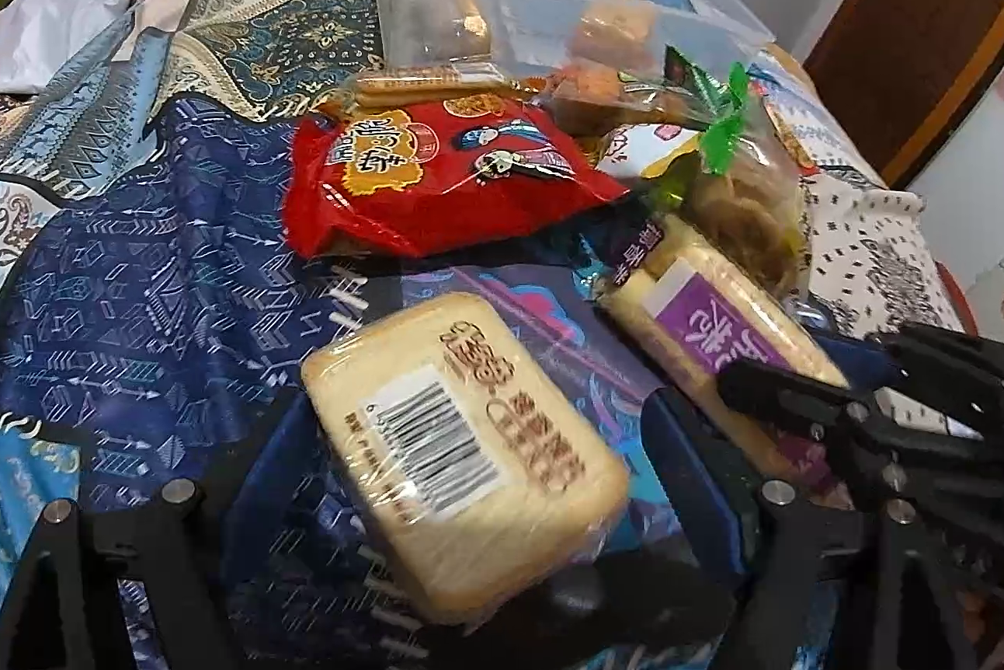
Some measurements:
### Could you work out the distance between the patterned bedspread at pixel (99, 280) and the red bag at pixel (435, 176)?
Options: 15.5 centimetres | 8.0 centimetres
15.5 centimetres

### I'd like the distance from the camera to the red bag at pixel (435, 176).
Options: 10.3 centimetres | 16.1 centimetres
16.1 centimetres

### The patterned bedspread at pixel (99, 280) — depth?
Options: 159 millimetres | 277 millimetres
159 millimetres

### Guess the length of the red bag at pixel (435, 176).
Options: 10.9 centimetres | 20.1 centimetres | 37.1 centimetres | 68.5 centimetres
10.9 centimetres

